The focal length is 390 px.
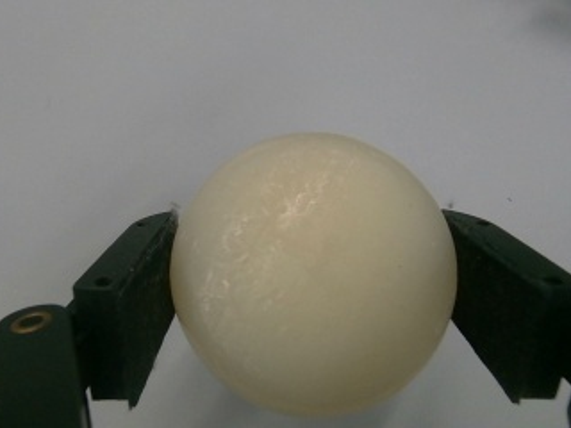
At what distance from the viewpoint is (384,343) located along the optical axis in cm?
7.5

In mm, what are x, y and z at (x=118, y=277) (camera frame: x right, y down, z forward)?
(-30, 11, 68)

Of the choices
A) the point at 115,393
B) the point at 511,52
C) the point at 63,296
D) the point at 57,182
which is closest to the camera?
the point at 115,393

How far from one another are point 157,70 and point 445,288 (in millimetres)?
177

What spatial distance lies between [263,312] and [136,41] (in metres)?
0.19

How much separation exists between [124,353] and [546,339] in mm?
74

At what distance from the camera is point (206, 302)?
7.6 cm

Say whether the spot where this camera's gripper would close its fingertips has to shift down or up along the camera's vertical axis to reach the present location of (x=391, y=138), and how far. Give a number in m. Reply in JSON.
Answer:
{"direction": "up", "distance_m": 0.042}

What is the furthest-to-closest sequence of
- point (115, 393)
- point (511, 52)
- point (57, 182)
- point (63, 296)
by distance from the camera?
point (511, 52)
point (57, 182)
point (63, 296)
point (115, 393)

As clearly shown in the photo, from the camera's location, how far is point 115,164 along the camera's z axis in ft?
0.57

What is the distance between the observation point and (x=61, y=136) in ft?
0.60

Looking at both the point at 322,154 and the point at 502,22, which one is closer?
the point at 322,154

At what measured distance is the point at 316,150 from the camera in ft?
0.28

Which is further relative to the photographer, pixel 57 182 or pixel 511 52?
pixel 511 52

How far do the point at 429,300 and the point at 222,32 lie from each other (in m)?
0.18

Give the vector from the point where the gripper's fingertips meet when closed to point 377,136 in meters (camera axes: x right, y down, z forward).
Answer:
(0.038, -0.043, 0.067)

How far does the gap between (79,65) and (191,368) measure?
166 mm

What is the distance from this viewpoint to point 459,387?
13.8cm

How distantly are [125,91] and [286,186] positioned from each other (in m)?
0.15

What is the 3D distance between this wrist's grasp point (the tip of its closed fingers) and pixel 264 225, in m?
0.04

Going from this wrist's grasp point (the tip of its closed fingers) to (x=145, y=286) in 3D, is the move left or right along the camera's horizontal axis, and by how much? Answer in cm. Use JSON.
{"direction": "left", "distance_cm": 3.2}

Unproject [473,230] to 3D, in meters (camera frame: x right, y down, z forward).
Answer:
(0.042, 0.004, 0.088)

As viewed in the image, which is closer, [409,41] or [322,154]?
[322,154]

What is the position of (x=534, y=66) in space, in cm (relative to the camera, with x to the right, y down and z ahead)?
(12.4, -7.4, 19.8)

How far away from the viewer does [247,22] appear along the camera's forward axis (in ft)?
0.69

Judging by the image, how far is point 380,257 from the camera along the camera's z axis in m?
0.08

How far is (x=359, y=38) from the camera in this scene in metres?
0.21
